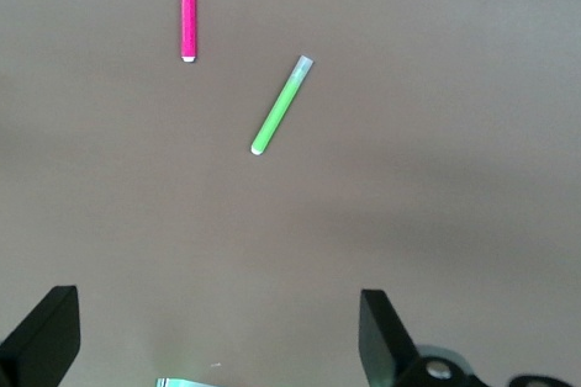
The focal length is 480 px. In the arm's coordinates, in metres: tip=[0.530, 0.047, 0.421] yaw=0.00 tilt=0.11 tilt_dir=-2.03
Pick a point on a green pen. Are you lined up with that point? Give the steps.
Green pen: pixel (279, 110)
Spot straight below the gripper: (261, 100)
Offset right in the picture: about 0.022 m
Offset up in the picture: about -0.011 m
Picture right, in the arm's axes = (cos(yaw), sin(yaw)) = (cos(0.00), sin(0.00)) = (1.000, 0.000)
Picture up, in the arm's axes = (-sin(yaw), cos(yaw)) = (0.000, 1.000)
Move = offset right * picture right + offset up * picture up = 0.022 * (1.000, 0.000) + (-0.011) * (0.000, 1.000) = (0.022, -0.011) m
New position = tip + move = (0.530, 0.047) + (0.022, -0.011) = (0.552, 0.036) m
Distance to move = sqrt(0.022^2 + (-0.011)^2) = 0.025 m
Lined up (within 0.02 m)? 0.025 >= 0.02, so no
